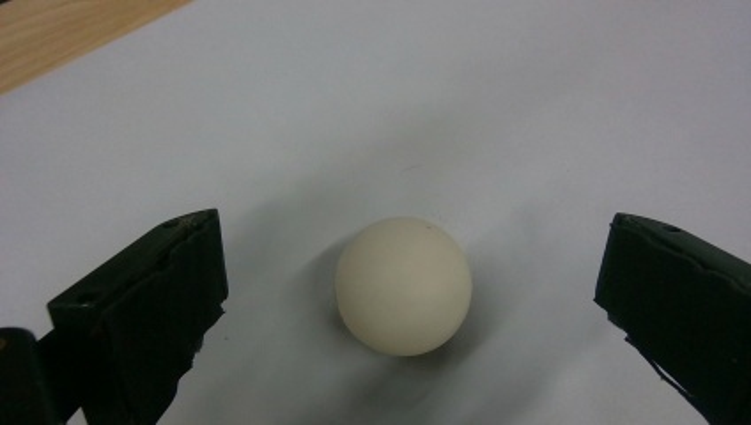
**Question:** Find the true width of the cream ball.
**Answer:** about 1.5 inches

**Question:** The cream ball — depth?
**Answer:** about 3.9 inches

